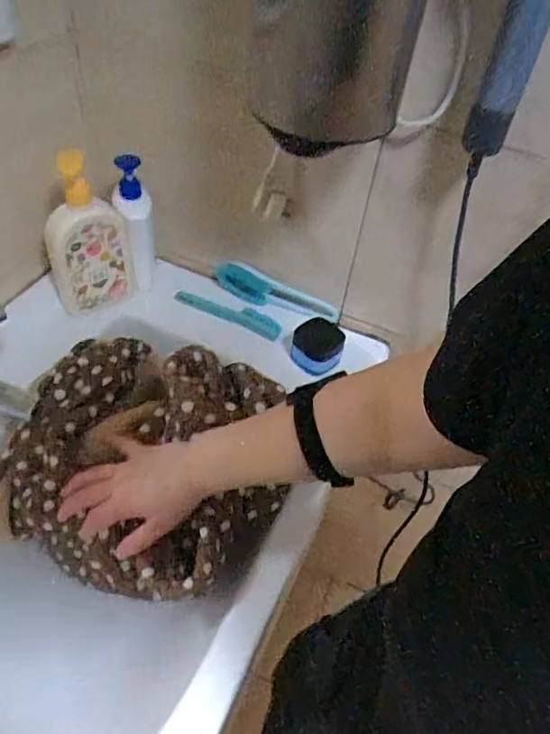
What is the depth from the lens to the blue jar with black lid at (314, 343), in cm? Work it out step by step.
Edges: (318, 317), (318, 376)
True size across the view ≈ 8.3 cm
Size in the image = 376 - 317 = 59 px
Focal length ≈ 560 px
Depth = focal length × true size / size in the image = 560 × 8.3 / 59 = 78.8 cm
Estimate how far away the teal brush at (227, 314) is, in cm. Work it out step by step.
Edges: (180, 290), (280, 332)
True size across the view ≈ 15.9 cm
Size in the image = √((280 - 180)² + (332 - 290)²) = 108 px
Depth = focal length × true size / size in the image = 560 × 15.9 / 108 = 82.4 cm
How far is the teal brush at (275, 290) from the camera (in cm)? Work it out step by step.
Edges: (218, 266), (336, 322)
True size across the view ≈ 19.6 cm
Size in the image = √((336 - 218)² + (322 - 266)²) = 131 px
Depth = focal length × true size / size in the image = 560 × 19.6 / 131 = 83.8 cm
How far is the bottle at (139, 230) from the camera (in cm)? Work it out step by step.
Edges: (117, 155), (150, 287)
True size across the view ≈ 19.4 cm
Size in the image = √((150 - 117)² + (287 - 155)²) = 136 px
Depth = focal length × true size / size in the image = 560 × 19.4 / 136 = 79.9 cm
